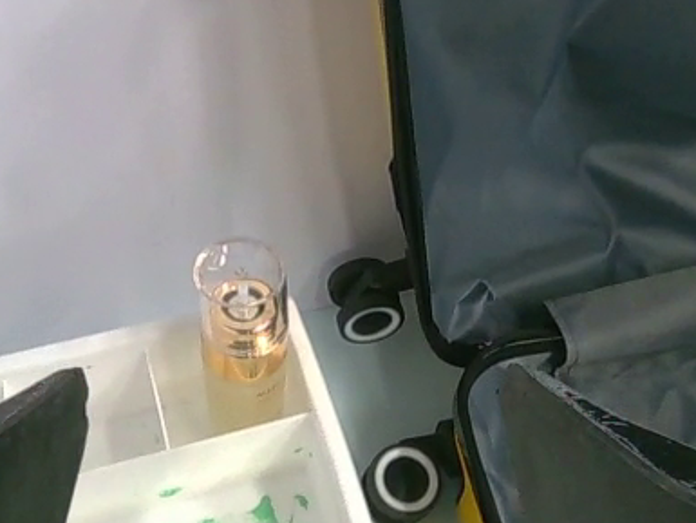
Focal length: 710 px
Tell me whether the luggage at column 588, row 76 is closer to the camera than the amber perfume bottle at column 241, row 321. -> No
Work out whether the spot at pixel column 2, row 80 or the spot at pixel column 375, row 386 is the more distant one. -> spot at pixel column 375, row 386
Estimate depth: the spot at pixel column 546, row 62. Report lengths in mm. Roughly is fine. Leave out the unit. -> 455
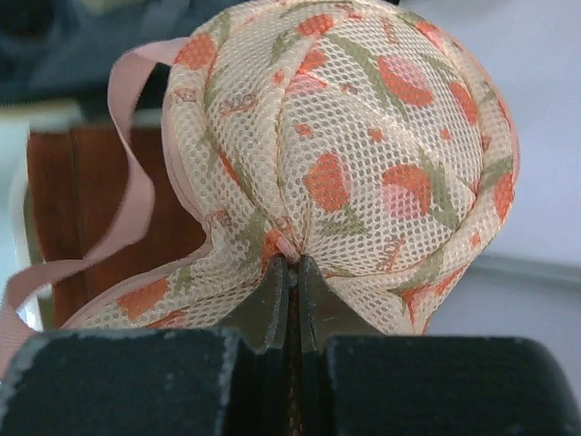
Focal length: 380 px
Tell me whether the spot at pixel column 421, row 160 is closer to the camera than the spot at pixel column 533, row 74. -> Yes
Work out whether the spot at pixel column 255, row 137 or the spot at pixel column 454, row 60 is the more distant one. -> spot at pixel column 454, row 60
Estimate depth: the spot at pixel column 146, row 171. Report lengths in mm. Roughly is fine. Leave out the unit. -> 281
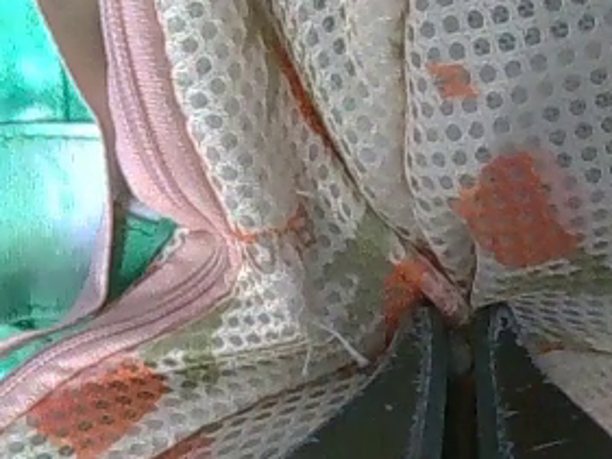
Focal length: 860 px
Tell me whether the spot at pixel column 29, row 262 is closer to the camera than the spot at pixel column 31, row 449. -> No
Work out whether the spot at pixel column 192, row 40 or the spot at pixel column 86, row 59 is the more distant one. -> spot at pixel column 86, row 59
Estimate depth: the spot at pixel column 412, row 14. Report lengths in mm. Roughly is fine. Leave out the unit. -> 117
